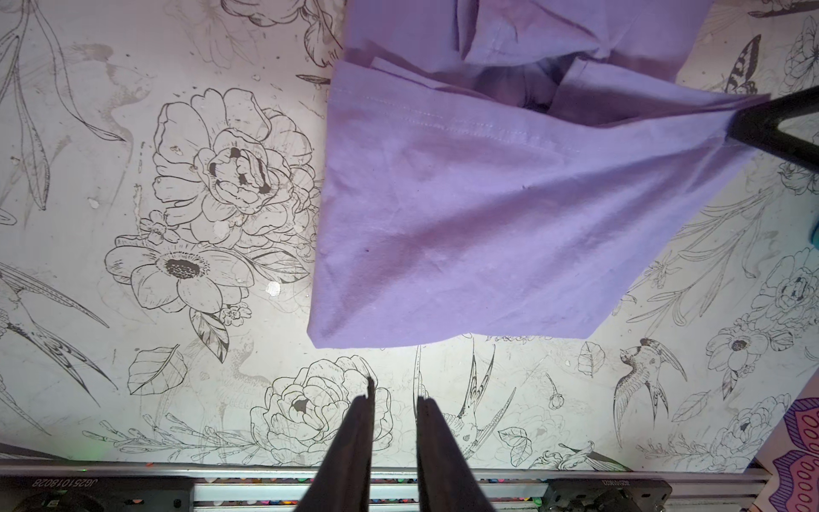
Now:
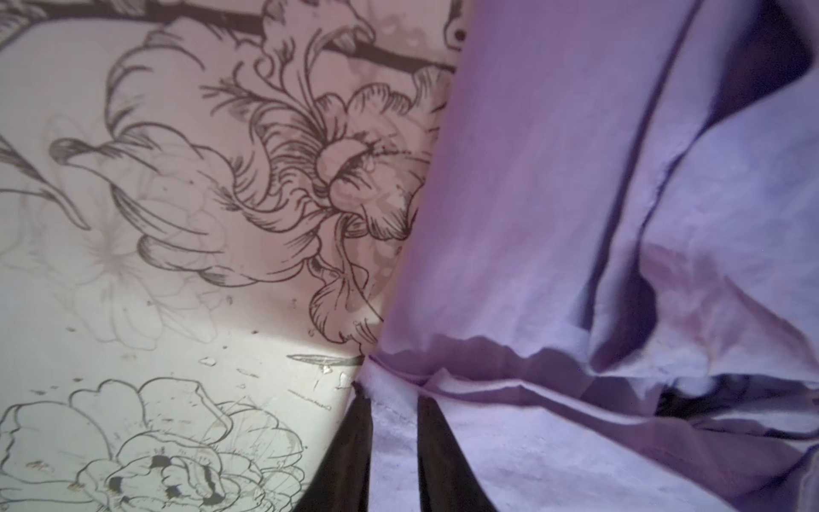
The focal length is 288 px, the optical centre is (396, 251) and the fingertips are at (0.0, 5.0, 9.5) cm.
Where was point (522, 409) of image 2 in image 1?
[422, 87]
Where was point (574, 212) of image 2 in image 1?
out of view
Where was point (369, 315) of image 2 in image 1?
[336, 46]
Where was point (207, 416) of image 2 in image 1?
[257, 119]
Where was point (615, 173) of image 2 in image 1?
out of view
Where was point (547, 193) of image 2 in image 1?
out of view
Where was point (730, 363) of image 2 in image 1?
[531, 34]
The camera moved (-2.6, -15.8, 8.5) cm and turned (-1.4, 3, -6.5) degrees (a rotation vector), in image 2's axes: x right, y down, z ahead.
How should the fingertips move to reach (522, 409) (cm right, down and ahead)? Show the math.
In image 1: (422, 87)
Lens distortion: small, but non-square pixels can throw off triangulation
Depth ≈ 10.7 cm
Right of the camera ≈ 4.7 cm
Down from the camera ≈ 5.5 cm
From the fingertips = (right, down, depth) - fingertips = (4.7, 5.5, 10.7) - (0.0, 5.0, 9.5) = (4.7, 0.5, 1.2) cm
If I closed now, would that point be between the fingertips? maybe
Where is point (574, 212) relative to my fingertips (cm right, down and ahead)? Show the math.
In image 1: out of view, so can't triangulate
Depth ≈ 8.8 cm
Right of the camera = (x - centre x) · depth / focal length = (574 - 396) · 8.8 / 288 = 5.4 cm
Down from the camera = (y - centre y) · depth / focal length = (212 - 251) · 8.8 / 288 = -1.2 cm
From the fingertips = (right, down, depth) - fingertips = (5.4, -1.2, 8.8) - (0.0, 5.0, 9.5) = (5.4, -6.2, -0.7) cm
If I closed now, would that point be between the fingertips? no
